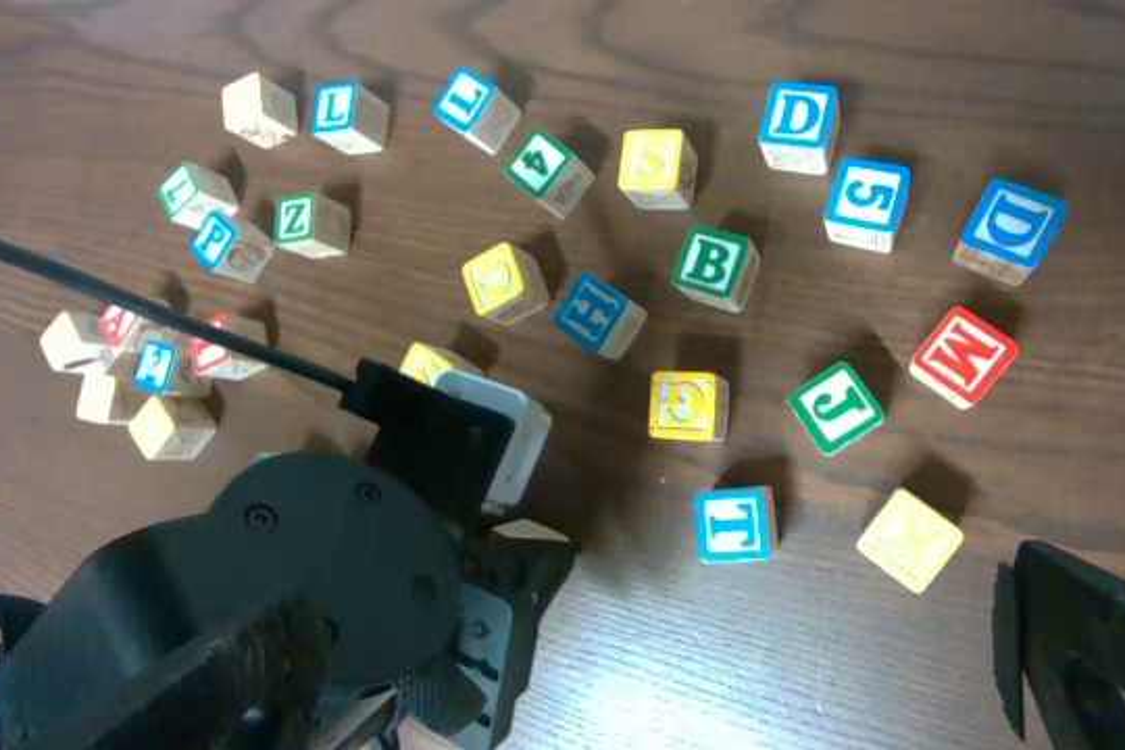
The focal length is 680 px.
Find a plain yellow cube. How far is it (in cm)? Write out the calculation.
Location: (909, 540)
Edge pixels: (887, 571), (934, 508)
Apparent size = sqrt((934 - 887)^2 + (571 - 508)^2) = 79 px
True size: about 3.1 cm
Depth = focal length * true size / apparent size = 680 * 3.1 / 79 = 26.7 cm
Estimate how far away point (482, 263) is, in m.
0.350
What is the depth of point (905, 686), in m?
0.288
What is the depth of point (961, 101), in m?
0.312
